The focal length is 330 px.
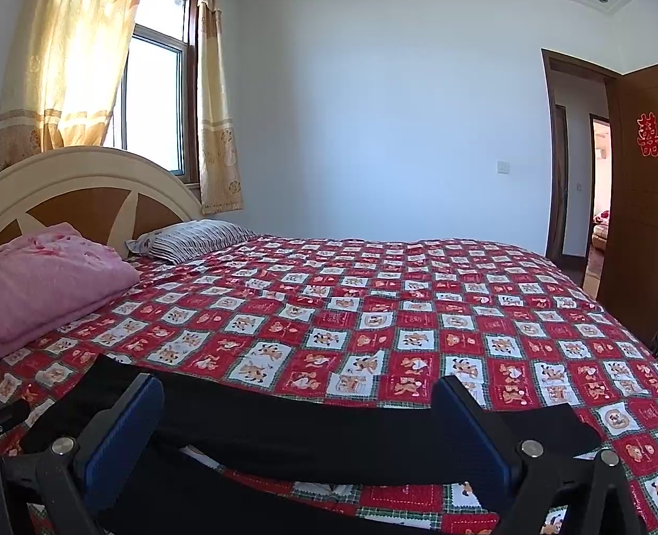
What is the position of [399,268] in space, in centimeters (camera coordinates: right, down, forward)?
(25.3, 0.4, 115.1)

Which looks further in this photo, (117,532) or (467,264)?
(467,264)

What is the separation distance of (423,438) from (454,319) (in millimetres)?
382

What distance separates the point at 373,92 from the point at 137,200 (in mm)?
1795

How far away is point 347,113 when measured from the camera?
225.6 centimetres

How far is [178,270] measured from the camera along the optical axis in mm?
1122

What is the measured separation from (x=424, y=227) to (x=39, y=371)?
2.38 meters

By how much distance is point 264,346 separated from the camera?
63.5 centimetres

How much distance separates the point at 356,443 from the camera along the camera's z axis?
0.38m

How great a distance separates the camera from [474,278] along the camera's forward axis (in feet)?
3.37

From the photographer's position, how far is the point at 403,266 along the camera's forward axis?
118.9 centimetres

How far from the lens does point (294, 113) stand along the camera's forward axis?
2331 mm

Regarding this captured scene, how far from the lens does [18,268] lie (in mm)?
550

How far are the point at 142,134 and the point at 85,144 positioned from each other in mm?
527

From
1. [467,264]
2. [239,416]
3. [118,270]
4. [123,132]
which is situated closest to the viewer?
[239,416]

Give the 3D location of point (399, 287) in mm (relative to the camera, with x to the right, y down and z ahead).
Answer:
(213, 58, 966)

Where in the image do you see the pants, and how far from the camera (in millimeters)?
[319, 437], 387 millimeters
